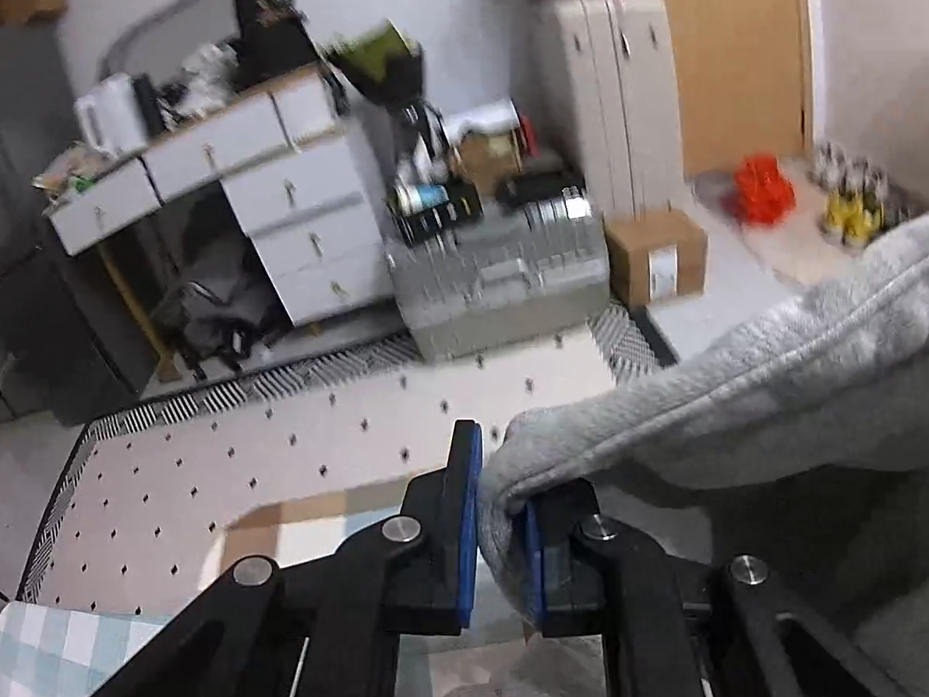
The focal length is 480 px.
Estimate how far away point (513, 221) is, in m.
0.97
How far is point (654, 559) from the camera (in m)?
0.07
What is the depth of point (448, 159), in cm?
103.3
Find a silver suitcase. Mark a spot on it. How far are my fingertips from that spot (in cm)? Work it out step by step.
Where the fingertips would meet: pixel (496, 444), depth ≈ 13.1 cm
Silver suitcase: pixel (529, 272), depth ≈ 104.4 cm
Ahead = object depth - fingertip depth = 104.4 - 13.1 = 91.3 cm
Right of the fingertips ≈ 7.1 cm
Down from the fingertips ≈ -13.6 cm
Total distance = sqrt(ahead^2 + right^2 + down^2) = sqrt(91.3^2 + 7.1^2 + (-13.6)^2) = 92.6 cm
